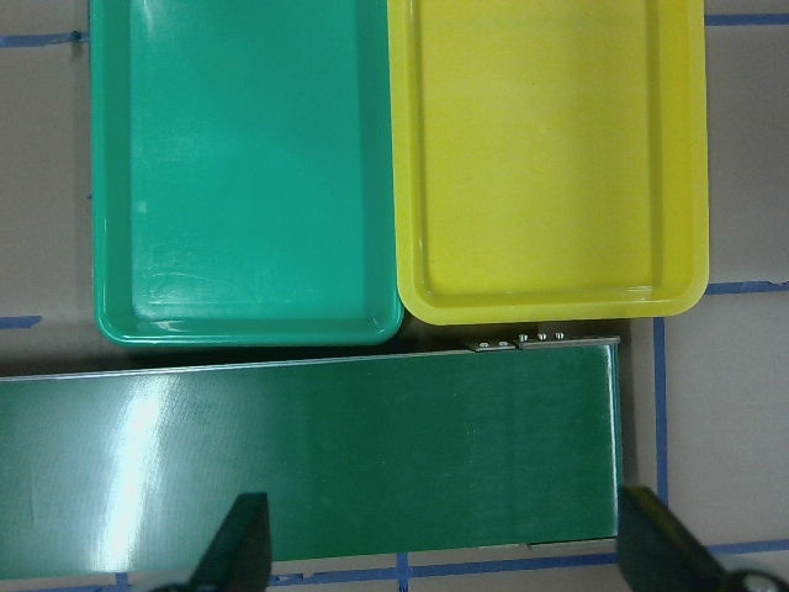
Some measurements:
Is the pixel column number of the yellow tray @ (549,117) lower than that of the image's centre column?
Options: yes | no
no
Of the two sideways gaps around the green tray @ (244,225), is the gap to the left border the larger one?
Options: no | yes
no
